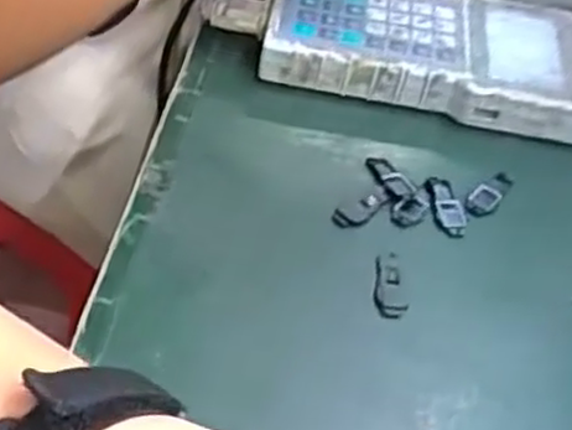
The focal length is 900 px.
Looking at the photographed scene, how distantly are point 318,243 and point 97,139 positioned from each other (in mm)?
331

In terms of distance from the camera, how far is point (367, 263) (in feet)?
1.53

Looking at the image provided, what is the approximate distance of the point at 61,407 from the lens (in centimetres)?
25.0

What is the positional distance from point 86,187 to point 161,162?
304 millimetres

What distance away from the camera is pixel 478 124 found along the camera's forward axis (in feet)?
1.81

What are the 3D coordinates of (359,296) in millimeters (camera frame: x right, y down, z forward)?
(36, 41, 448)

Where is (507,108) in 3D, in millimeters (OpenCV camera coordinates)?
(130, -63, 542)

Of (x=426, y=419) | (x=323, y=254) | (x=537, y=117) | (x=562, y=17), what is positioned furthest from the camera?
(x=562, y=17)

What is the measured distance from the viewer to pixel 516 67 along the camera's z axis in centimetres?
55.5

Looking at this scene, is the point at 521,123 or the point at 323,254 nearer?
the point at 323,254

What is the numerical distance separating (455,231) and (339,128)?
9.5 centimetres

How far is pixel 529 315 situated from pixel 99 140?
41.4 centimetres

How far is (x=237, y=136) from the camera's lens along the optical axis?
20.43 inches

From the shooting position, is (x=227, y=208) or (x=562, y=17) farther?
(x=562, y=17)

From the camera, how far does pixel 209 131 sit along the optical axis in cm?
51.7

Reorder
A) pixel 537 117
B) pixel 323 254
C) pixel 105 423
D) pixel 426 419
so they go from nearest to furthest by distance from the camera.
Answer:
pixel 105 423 < pixel 426 419 < pixel 323 254 < pixel 537 117

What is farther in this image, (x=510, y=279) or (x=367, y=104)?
(x=367, y=104)

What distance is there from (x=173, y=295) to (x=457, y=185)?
177 mm

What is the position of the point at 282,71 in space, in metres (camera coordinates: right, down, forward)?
(-0.002, -0.086, 0.544)

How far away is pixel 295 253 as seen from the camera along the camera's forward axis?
47.0cm

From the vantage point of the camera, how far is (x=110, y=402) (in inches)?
10.21

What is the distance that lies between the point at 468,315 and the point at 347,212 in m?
0.09

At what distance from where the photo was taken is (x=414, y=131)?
54.8 cm
